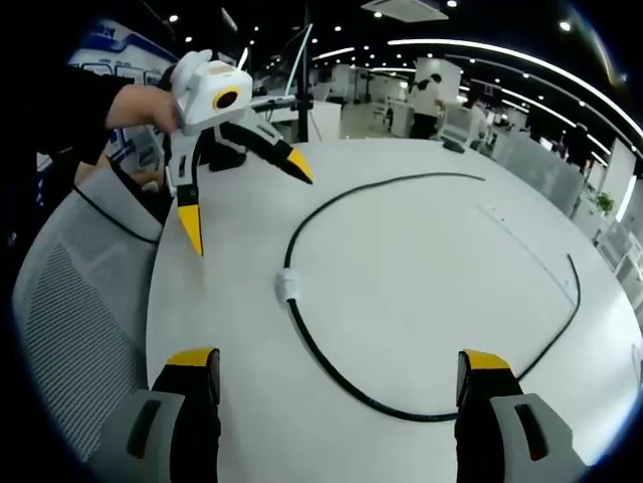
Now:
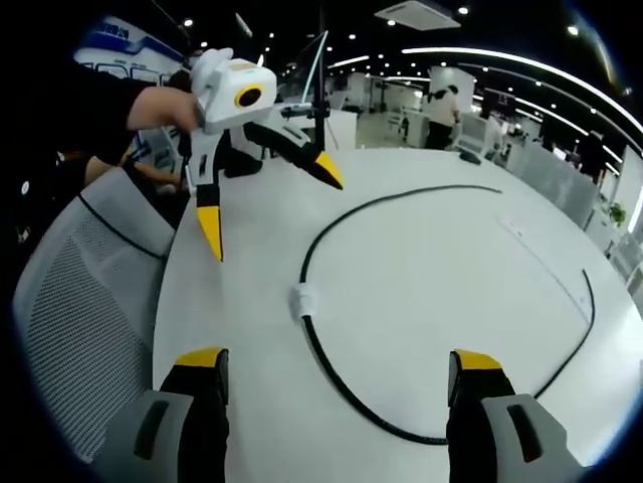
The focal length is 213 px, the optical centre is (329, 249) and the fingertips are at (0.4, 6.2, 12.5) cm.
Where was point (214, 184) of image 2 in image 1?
[193, 184]
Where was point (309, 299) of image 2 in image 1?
[293, 283]
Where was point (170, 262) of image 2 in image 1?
[158, 257]
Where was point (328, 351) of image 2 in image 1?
[313, 333]
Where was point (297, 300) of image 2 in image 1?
[282, 284]
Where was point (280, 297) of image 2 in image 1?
[266, 283]
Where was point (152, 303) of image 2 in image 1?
[143, 299]
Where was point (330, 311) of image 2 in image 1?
[314, 297]
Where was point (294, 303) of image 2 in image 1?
[279, 287]
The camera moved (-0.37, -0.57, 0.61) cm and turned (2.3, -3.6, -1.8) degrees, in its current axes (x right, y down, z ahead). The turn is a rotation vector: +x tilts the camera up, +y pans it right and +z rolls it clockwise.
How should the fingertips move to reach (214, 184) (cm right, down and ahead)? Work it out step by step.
Same point in image 1: (193, 184)
Lens distortion: too large to triangulate
Depth by eye ≈ 17.1 cm
Right of the camera ≈ -10.7 cm
Down from the camera ≈ -6.0 cm
Offset = (right, down, depth) − fingertips = (-10.7, -6.0, 17.1) − (0.4, 6.2, 12.5) = (-11.1, -12.2, 4.6) cm
If I closed now, would that point be between the fingertips? no
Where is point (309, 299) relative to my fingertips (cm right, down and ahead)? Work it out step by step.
Same point in image 1: (293, 283)
Lens distortion: small
Without the rotation = (293, 283) rotated by (-2.3, 3.6, 1.8) degrees = (305, 291)
Disparity in y = 291 − 299 = -8 px, too small to triangulate
Depth by eye ≈ 19.7 cm
Right of the camera = (x − centre x) × depth ÷ focal length = (309 − 329) × 19.7 ÷ 213 = -1.8 cm
Down from the camera = (y − centre y) × depth ÷ focal length = (299 − 249) × 19.7 ÷ 213 = 4.6 cm
Offset = (right, down, depth) − fingertips = (-1.8, 4.6, 19.7) − (0.4, 6.2, 12.5) = (-2.2, -1.6, 7.2) cm
If I closed now, would that point be between the fingertips? no
